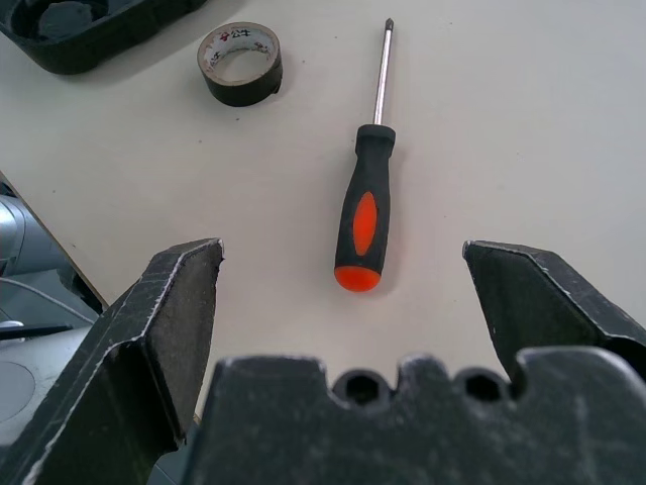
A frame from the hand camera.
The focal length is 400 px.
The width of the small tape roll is 5cm.
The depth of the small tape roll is 25cm.
